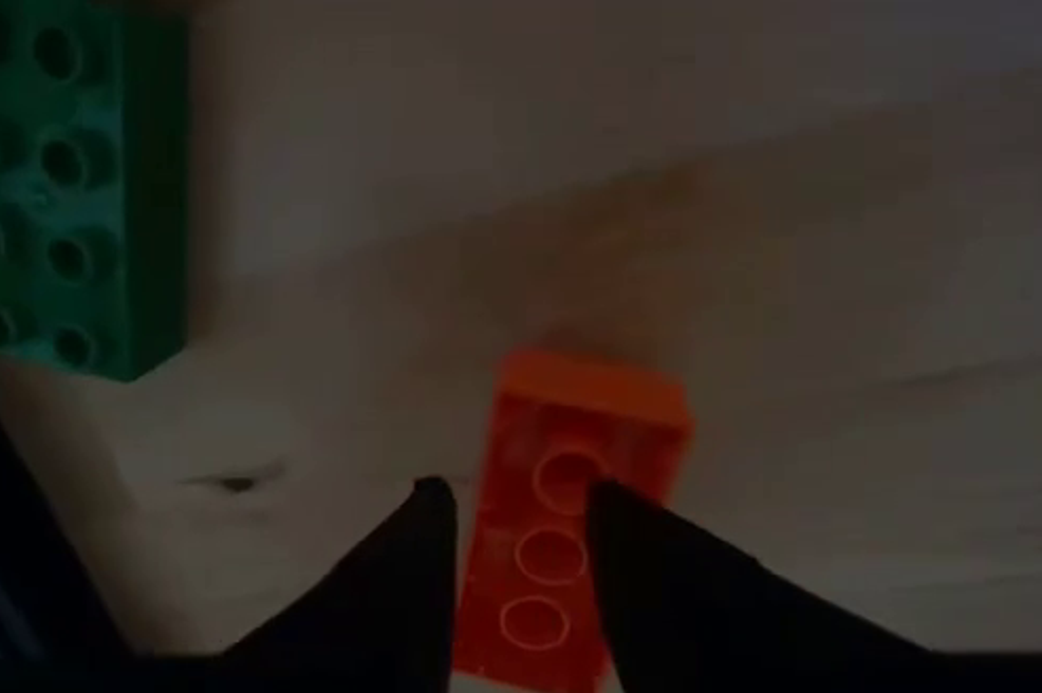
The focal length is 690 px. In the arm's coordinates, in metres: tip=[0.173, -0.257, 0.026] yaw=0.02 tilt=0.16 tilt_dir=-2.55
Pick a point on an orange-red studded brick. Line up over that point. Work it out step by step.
Orange-red studded brick: at (563, 518)
Where the gripper would land: (527, 496)
Error right in the picture ≈ 0.006 m
Error up in the picture ≈ -0.004 m
Picture right, in the arm's axes = (cos(yaw), sin(yaw)) = (cos(0.02), sin(0.02)) = (1.000, 0.020)
Picture up, in the arm's axes = (-sin(yaw), cos(yaw)) = (-0.020, 1.000)
Move = error right × picture right + error up × picture up = 0.006 × (1.000, 0.020) + (-0.004) × (-0.020, 1.000) = (0.006, -0.004) m
Goal = tip + move = (0.173, -0.257) + (0.006, -0.004) = (0.179, -0.261) m
Distance to move = √(0.006² + (-0.004)²) = 0.007 m
Lined up before the move (within 0.02 m)? 0.007 < 0.02, so yes
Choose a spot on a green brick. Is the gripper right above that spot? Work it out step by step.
Green brick: at (60, 191)
Where the gripper would land: (527, 496)
Error right in the picture ≈ -0.081 m
Error up in the picture ≈ 0.046 m
Picture right, in the arm's axes = (cos(yaw), sin(yaw)) = (cos(0.02), sin(0.02)) = (1.000, 0.020)
Picture up, in the arm's axes = (-sin(yaw), cos(yaw)) = (-0.020, 1.000)
Move = error right × picture right + error up × picture up = -0.081 × (1.000, 0.020) + 0.046 × (-0.020, 1.000) = (-0.082, 0.044) m
Goal = tip + move = (0.173, -0.257) + (-0.082, 0.044) = (0.091, -0.213) m
Distance to move = √((-0.082)² + 0.044²) = 0.093 m
Lined up (within 0.02 m)? 0.093 ≥ 0.02, so no
